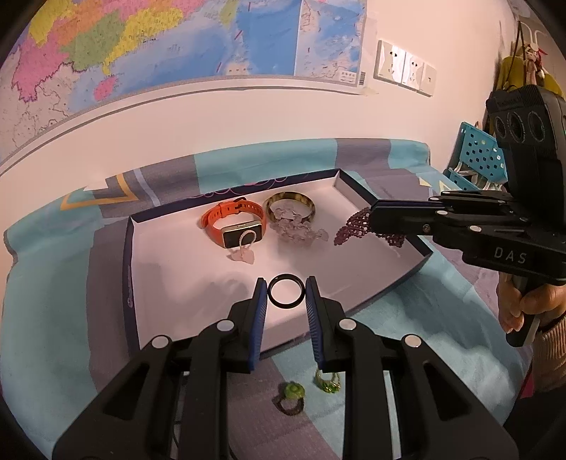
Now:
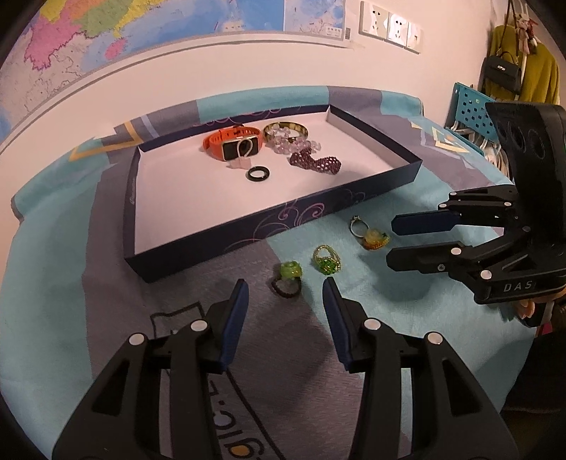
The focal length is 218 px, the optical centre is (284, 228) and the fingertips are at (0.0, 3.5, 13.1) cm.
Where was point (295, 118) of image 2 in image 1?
[301, 187]
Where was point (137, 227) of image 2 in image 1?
[139, 330]
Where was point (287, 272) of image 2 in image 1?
[291, 394]
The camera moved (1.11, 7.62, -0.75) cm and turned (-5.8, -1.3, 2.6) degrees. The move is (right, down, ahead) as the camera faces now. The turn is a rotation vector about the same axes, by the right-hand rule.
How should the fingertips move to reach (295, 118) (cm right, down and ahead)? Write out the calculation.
Same point in image 1: (301, 187)
Lens distortion: too large to triangulate
Depth ≈ 30.0 cm
Right of the camera ≈ 1.7 cm
Down from the camera ≈ -16.7 cm
From the fingertips = (right, down, depth) - fingertips = (1.7, -16.7, 30.0) - (0.0, 3.5, 13.1) = (1.7, -20.2, 16.9) cm
If I closed now, would that point be between the fingertips? no
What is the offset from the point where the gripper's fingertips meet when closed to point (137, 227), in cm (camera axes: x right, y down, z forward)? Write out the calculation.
Same point in image 1: (139, 330)
Lens distortion: too large to triangulate
Depth ≈ 15.5 cm
Right of the camera ≈ -12.6 cm
Down from the camera ≈ -0.1 cm
From the fingertips = (right, down, depth) - fingertips = (-12.6, -0.1, 15.5) - (0.0, 3.5, 13.1) = (-12.6, -3.6, 2.4) cm
If I closed now, would that point be between the fingertips? no
